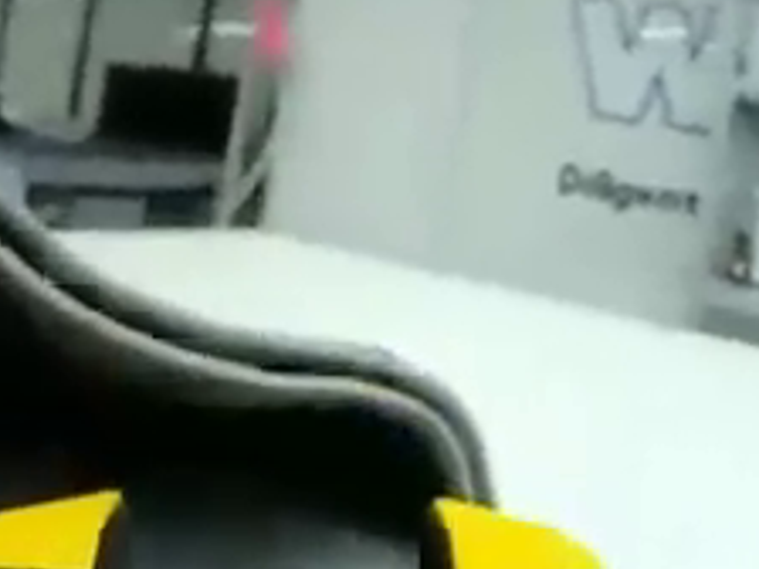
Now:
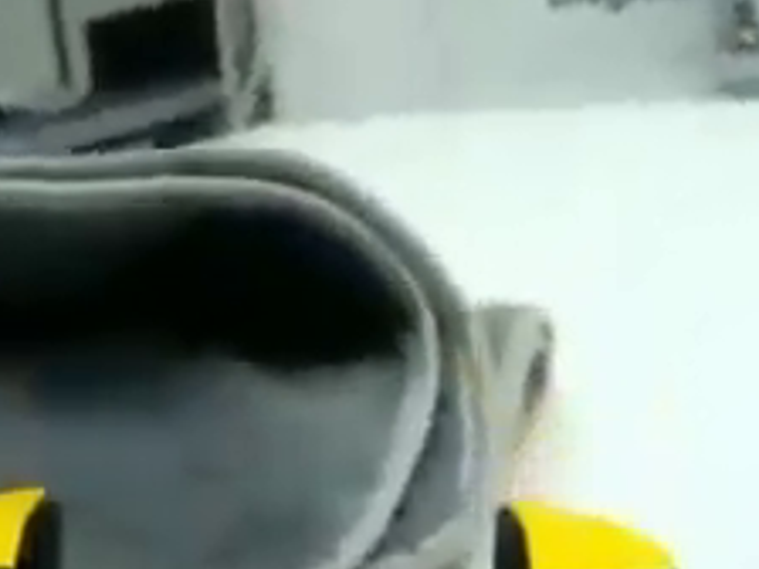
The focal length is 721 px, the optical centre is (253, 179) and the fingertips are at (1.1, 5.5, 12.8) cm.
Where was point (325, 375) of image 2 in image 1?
[351, 540]
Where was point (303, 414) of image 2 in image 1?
out of view
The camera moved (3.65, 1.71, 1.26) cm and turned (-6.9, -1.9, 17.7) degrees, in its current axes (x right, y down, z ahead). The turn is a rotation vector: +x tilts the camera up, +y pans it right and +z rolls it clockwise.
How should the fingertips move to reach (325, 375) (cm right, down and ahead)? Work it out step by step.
In image 1: (351, 540)
Lens distortion: too large to triangulate
Depth by eye ≈ 15.7 cm
Right of the camera = (x - centre x) × depth / focal length = (325 - 253) × 15.7 / 721 = 1.6 cm
Down from the camera = (y - centre y) × depth / focal length = (375 - 179) × 15.7 / 721 = 4.3 cm
From the fingertips = (right, down, depth) - fingertips = (1.6, 4.3, 15.7) - (1.1, 5.5, 12.8) = (0.5, -1.2, 2.9) cm
Would the fingertips close on that exact spot? no
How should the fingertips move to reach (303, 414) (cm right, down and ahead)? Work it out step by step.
In image 1: out of view, so can't triangulate
Depth by eye ≈ 15.0 cm
Right of the camera ≈ 1.1 cm
Down from the camera ≈ 5.1 cm
From the fingertips = (right, down, depth) - fingertips = (1.1, 5.1, 15.0) - (1.1, 5.5, 12.8) = (0.0, -0.4, 2.2) cm
Would the fingertips close on that exact spot? no
